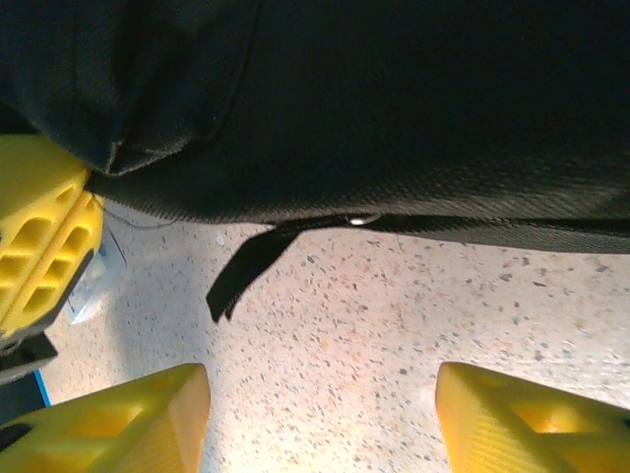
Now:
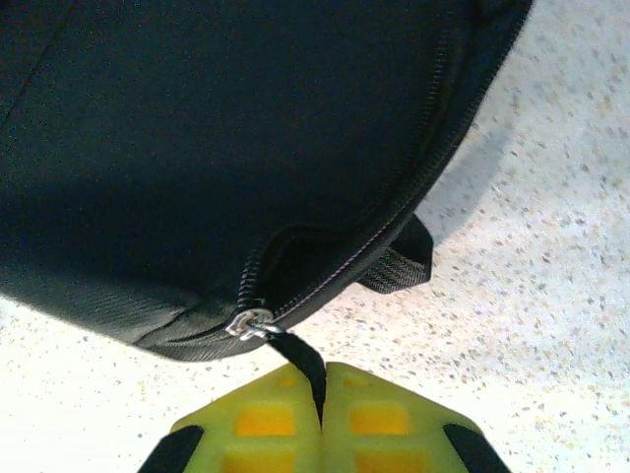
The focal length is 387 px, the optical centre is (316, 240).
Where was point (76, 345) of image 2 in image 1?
[301, 268]
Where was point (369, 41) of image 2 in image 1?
out of view
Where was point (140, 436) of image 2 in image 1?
[404, 372]
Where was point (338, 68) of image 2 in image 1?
out of view
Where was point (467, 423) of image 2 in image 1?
on the gripper
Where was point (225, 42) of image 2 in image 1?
out of view
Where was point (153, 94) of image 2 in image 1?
out of view
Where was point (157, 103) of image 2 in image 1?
out of view
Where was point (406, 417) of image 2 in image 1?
on the gripper
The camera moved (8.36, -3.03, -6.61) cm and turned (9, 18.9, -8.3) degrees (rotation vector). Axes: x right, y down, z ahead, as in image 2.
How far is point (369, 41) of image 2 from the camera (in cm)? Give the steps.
In image 1: out of view, so can't triangulate
Depth by eye ~ 17.7 cm
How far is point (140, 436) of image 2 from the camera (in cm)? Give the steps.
In image 1: (404, 372)
Lens distortion: small
Without the rotation = (404, 372) rotated by (-9, -18.9, 8.3) degrees = (251, 445)
Shift in x = 251 - 140 = 111 px
Pixels from centre = 251 - 316 = -65 px
Depth = (focal length * move right - pixels from centre * move ahead) / shift = (387 * 8.36 - (-65) * (-6.61)) / 111 = (3235.32 - 429.65) / 111 = 2805.67 / 111 = 25.3 cm
